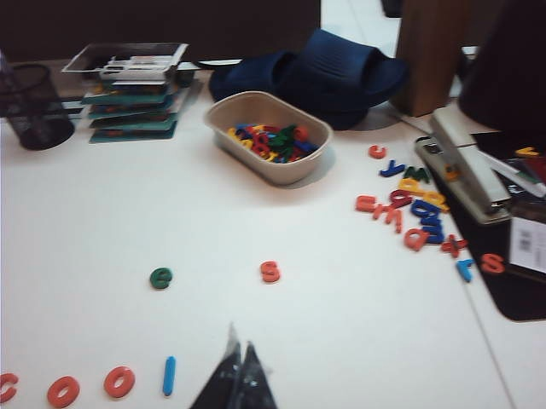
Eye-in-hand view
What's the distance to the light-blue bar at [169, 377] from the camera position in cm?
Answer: 33.3 centimeters, roughly.
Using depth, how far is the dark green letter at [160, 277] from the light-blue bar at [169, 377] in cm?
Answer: Around 10.7 centimeters, point to point.
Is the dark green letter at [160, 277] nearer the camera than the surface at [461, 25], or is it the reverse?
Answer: The dark green letter at [160, 277] is the nearer one.
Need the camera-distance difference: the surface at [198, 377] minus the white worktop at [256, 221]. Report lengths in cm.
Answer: Approximately -12.8 centimeters.
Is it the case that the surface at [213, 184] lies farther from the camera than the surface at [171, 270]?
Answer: Yes.
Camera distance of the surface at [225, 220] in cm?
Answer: Roughly 46.8 centimeters.
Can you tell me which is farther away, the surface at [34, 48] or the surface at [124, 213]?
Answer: The surface at [34, 48] is the farther one.
